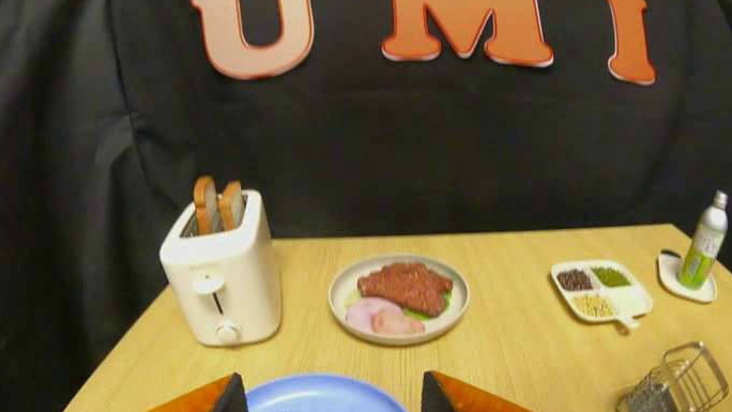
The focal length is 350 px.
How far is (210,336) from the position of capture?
0.391 meters

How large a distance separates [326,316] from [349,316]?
41 mm

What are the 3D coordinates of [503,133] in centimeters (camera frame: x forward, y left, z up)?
(65.8, -27.8, 17.1)

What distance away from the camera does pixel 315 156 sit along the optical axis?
72.0 centimetres

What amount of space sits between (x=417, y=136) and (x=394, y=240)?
24.2cm

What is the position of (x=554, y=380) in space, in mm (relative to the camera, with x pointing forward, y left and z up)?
(306, -219, -215)

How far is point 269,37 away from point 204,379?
70.2 cm

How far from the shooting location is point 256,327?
1.318 ft

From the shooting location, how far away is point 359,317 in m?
0.442

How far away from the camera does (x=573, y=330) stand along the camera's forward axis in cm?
38.3

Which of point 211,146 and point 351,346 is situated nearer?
point 351,346

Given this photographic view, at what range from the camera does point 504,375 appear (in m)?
0.329

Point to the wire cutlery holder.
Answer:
(673,394)

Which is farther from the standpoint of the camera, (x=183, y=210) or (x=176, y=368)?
(x=183, y=210)

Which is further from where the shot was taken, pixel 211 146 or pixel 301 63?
pixel 211 146

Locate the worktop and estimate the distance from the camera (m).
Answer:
(530, 340), 0.380 m

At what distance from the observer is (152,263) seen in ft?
2.723

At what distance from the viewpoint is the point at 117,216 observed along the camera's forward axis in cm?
72.2

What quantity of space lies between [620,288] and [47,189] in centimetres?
114.6
